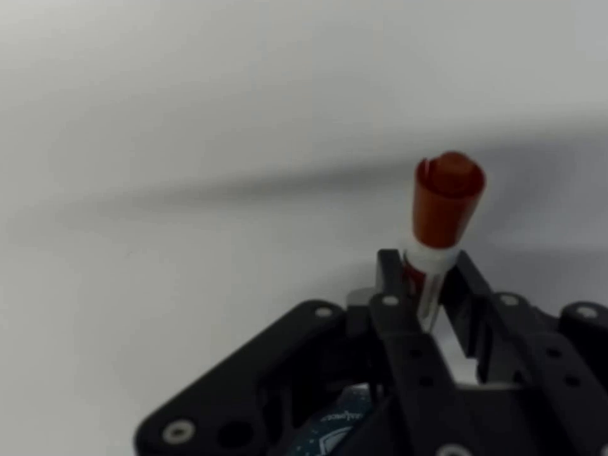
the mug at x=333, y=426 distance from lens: 18 cm.
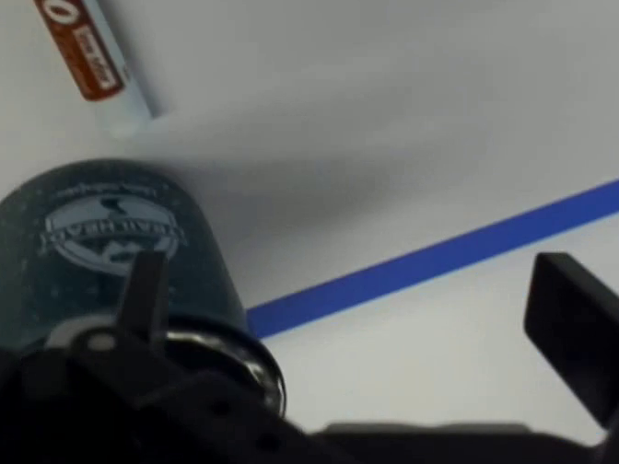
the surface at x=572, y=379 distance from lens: 15 cm.
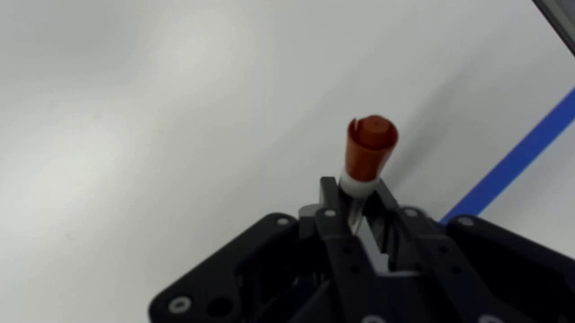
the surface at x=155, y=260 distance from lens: 30 cm.
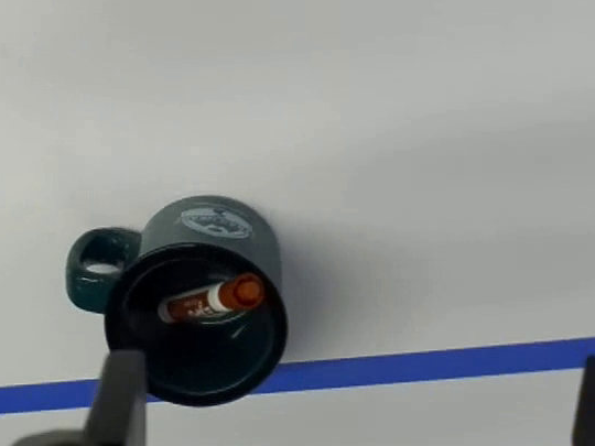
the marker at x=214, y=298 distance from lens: 44 cm.
